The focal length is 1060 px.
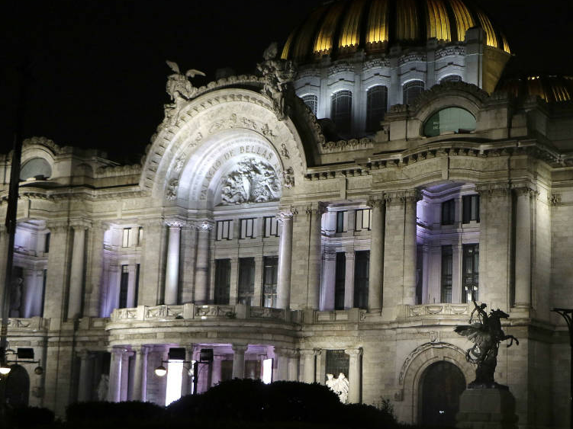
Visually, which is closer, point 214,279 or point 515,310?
point 515,310

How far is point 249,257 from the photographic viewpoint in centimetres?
6445

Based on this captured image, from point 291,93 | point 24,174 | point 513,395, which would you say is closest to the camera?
point 513,395

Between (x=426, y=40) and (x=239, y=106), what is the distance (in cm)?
1351

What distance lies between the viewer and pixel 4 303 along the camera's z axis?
53374 millimetres

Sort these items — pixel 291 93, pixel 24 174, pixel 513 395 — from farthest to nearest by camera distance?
pixel 24 174
pixel 291 93
pixel 513 395

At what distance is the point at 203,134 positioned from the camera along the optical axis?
210ft

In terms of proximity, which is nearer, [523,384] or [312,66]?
[523,384]

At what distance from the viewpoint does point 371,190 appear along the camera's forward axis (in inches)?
2226

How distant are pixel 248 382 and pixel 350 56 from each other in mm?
37132

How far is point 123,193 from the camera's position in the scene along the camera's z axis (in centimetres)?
6581

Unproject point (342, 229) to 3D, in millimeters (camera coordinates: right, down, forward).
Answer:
(3230, 884, 61545)

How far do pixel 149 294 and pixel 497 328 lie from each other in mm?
24676

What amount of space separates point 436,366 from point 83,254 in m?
24.9

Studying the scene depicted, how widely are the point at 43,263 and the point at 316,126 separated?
892 inches

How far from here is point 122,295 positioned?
68685mm

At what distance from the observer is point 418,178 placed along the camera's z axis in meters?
54.1

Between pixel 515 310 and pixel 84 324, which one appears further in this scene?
pixel 84 324

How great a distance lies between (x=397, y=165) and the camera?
55372mm

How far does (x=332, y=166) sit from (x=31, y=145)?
899 inches

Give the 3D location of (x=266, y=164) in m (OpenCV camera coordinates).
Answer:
(-1.19, -2.99, 64.23)

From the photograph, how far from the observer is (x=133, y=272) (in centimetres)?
6807

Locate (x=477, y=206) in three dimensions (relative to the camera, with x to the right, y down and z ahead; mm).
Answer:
(10357, -459, 57417)
